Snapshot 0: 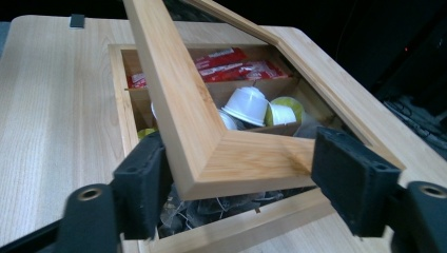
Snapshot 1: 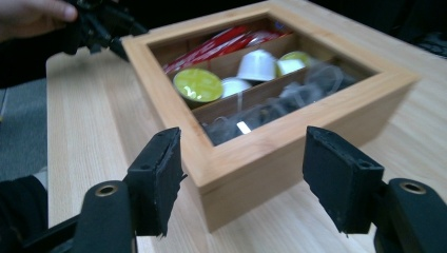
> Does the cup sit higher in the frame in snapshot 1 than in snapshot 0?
yes
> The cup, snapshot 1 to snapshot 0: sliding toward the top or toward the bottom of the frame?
toward the bottom
